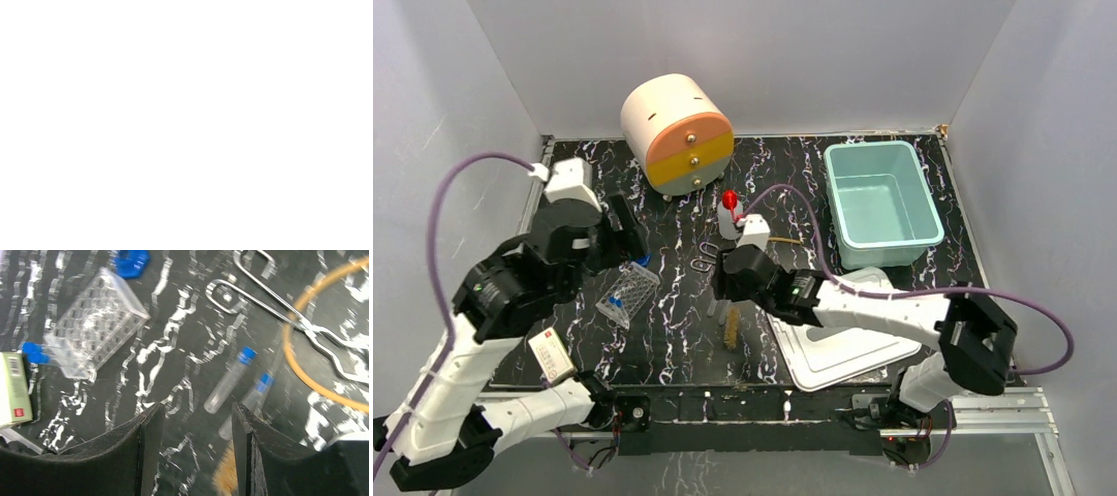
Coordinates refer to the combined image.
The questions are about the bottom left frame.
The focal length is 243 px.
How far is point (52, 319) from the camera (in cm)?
38.0
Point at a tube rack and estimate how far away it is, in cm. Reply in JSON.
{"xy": [96, 321], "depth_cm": 34.4}
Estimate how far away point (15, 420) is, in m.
0.359
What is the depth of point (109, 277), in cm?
29.9
